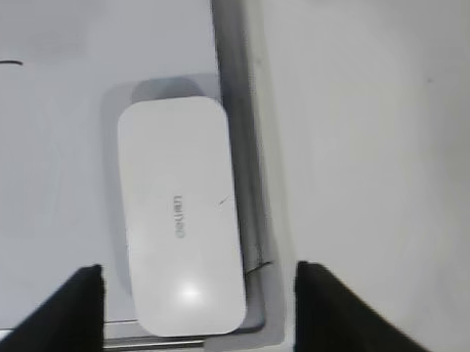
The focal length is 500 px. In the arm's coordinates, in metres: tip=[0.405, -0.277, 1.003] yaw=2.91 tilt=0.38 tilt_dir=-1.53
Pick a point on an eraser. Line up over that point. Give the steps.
Eraser: pixel (178, 215)
Where the gripper would land: (220, 221)
Gap right in the picture ~ -0.022 m
Gap up in the picture ~ 0.003 m
Picture right, in the arm's axes = (cos(yaw), sin(yaw)) = (cos(2.91), sin(2.91)) = (-0.973, 0.230)
Picture up, in the arm's axes = (-sin(yaw), cos(yaw)) = (-0.230, -0.973)
Move = gap right * picture right + gap up * picture up = -0.022 * (-0.973, 0.230) + 0.003 * (-0.230, -0.973) = (0.021, -0.008) m
Goal = tip + move = (0.405, -0.277) + (0.021, -0.008) = (0.426, -0.285) m
Length of the move = sqrt(0.021**2 + (-0.008)**2) = 0.022 m
Lined up already (within 0.02 m)? 0.022 >= 0.02, so no
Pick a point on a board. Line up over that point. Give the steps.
Board: pixel (383, 148)
Where the gripper would land: (220, 221)
Gap right in the picture ~ 0.096 m
Gap up in the picture ~ 0.039 m
Picture right, in the arm's axes = (cos(yaw), sin(yaw)) = (cos(2.91), sin(2.91)) = (-0.973, 0.230)
Picture up, in the arm's axes = (-sin(yaw), cos(yaw)) = (-0.230, -0.973)
Move = gap right * picture right + gap up * picture up = 0.096 * (-0.973, 0.230) + 0.039 * (-0.230, -0.973) = (-0.102, -0.016) m
Goal = tip + move = (0.405, -0.277) + (-0.102, -0.016) = (0.303, -0.293) m
Length of the move = sqrt((-0.102)**2 + (-0.016)**2) = 0.103 m
Lined up already (within 0.02 m)? 0.103 >= 0.02, so no
